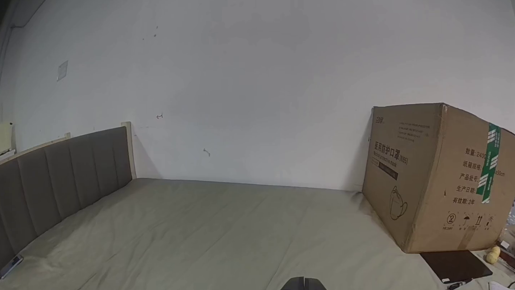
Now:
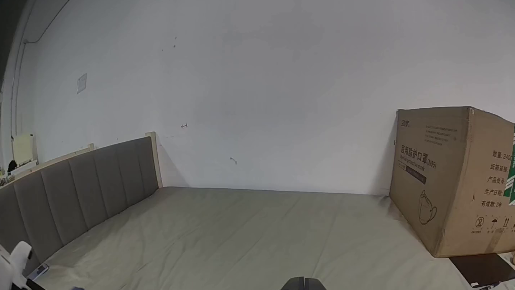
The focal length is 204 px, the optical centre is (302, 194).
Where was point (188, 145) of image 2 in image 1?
[162, 135]
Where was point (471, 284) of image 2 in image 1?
[441, 280]
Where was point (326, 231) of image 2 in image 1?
[295, 224]
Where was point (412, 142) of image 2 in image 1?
[385, 139]
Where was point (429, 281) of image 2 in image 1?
[398, 275]
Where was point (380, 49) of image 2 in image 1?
[359, 46]
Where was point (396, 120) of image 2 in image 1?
[371, 117]
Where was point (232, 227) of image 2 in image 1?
[201, 219]
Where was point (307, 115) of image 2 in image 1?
[282, 108]
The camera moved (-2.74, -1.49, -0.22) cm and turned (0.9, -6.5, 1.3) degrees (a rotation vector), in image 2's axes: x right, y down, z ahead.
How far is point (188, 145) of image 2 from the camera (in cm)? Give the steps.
Match in image 1: (162, 135)
Lens distortion: too large to triangulate
Depth by eye ≈ 114.7 cm
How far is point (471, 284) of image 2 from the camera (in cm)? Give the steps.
Match in image 1: (441, 280)
Lens distortion: too large to triangulate
Depth by eye ≈ 43.7 cm
